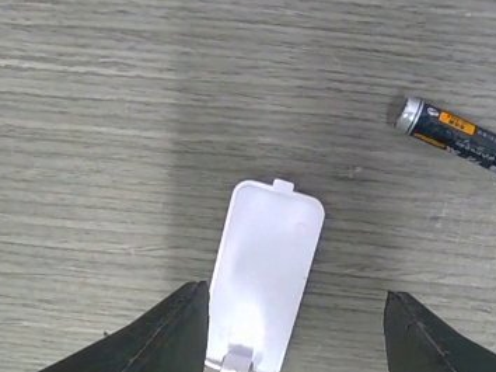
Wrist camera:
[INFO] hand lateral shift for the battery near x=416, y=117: right 3.2 cm
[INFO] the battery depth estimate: 14.6 cm
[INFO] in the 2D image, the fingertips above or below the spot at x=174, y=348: above
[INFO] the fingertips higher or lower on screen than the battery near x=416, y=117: lower
